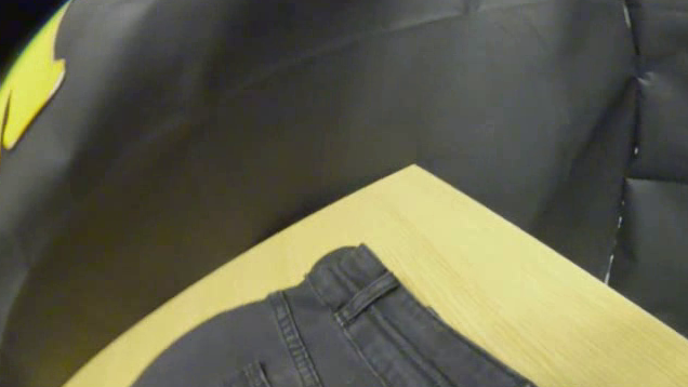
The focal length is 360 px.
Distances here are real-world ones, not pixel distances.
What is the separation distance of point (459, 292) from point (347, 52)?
266 mm

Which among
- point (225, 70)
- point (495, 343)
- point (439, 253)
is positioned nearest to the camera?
point (495, 343)

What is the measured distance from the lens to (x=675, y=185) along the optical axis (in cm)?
38.1

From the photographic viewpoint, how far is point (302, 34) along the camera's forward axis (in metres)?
0.301

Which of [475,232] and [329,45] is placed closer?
[475,232]

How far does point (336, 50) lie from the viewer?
12.32 inches

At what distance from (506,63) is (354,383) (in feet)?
1.242

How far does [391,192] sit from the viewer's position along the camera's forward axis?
336mm

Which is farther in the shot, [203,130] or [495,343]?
[203,130]

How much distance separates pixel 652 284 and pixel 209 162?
797 millimetres

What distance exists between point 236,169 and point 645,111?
0.583m

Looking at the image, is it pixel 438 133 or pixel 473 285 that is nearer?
pixel 473 285

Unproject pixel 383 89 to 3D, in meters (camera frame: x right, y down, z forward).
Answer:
(0.031, -0.118, 0.334)

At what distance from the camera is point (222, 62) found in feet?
0.978

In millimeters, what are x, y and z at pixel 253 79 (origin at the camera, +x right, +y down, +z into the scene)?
(-94, -123, 311)

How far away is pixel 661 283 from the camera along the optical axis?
45.2 cm

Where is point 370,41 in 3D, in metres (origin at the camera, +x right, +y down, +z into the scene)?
(0.012, -0.168, 0.313)

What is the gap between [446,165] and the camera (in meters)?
0.381

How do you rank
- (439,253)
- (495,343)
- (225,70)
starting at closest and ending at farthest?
(495,343) → (439,253) → (225,70)

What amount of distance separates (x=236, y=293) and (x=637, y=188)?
63.9 cm

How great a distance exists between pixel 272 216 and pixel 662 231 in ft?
2.096

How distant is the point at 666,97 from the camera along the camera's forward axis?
13.72 inches

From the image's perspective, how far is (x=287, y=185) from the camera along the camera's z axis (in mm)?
356
